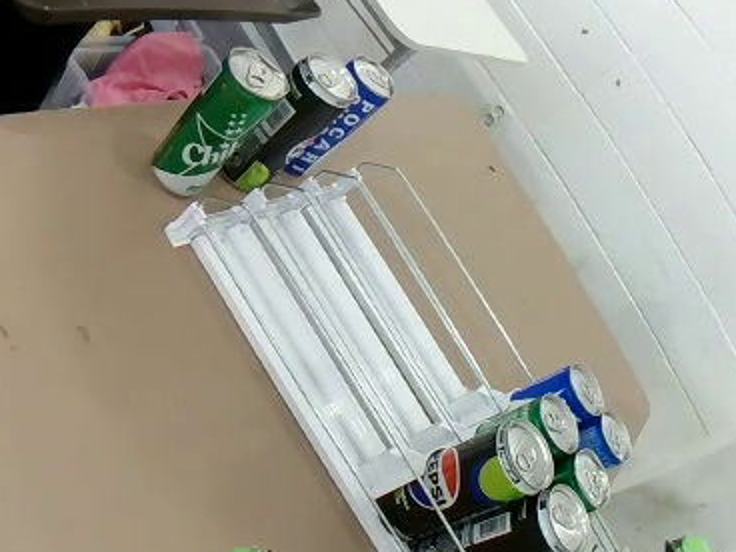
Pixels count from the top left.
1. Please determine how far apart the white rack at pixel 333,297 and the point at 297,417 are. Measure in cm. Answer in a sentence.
The real-world distance between the white rack at pixel 333,297 and the point at 297,417 is approximately 13.4 cm.
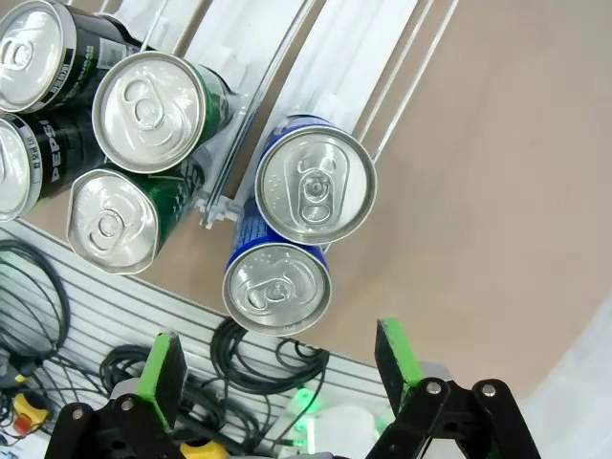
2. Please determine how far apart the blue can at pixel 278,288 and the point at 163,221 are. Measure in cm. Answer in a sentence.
The real-world distance between the blue can at pixel 278,288 and the point at 163,221 is approximately 6.1 cm.
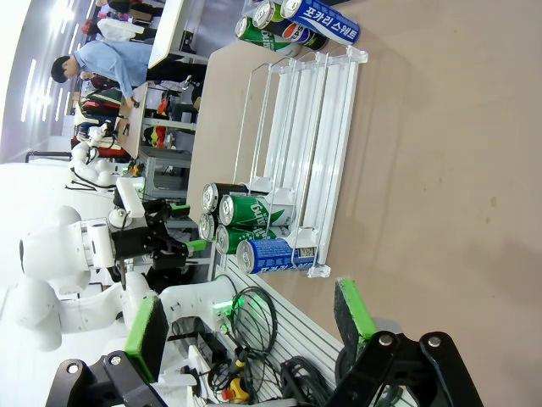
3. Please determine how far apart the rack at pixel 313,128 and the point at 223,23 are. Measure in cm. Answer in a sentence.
The real-world distance between the rack at pixel 313,128 and the point at 223,23 is approximately 343.1 cm.
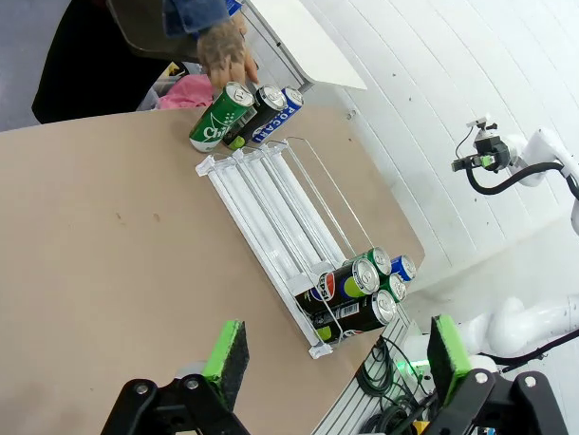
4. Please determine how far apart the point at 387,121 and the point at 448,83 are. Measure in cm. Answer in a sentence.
The real-world distance between the point at 387,121 and the point at 448,83 is approximately 39.8 cm.
